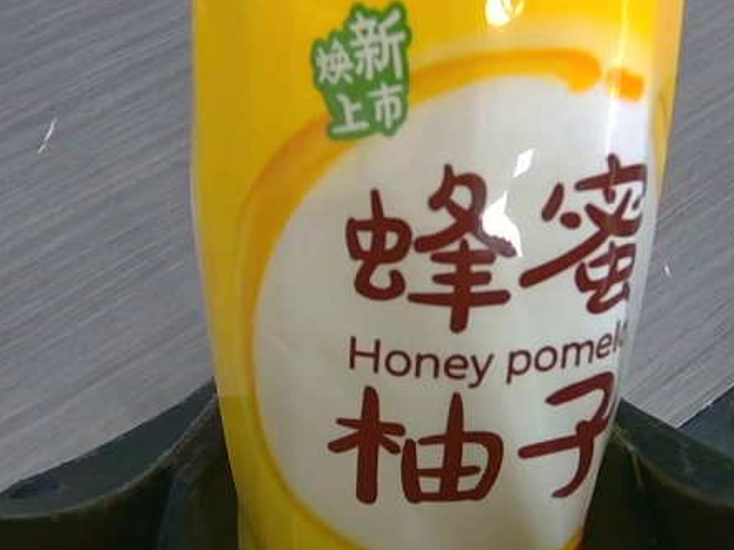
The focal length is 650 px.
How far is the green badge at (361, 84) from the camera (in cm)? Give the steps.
Physical size: about 1.3 cm
Edges: (361, 4), (361, 136)
Size in the image = 136 - 4 = 132 px
Depth = focal length * physical size / size in the image = 650 * 1.3 / 132 = 6.4 cm
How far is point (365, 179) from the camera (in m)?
0.069
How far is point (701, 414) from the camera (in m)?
0.460
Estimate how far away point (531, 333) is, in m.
0.073
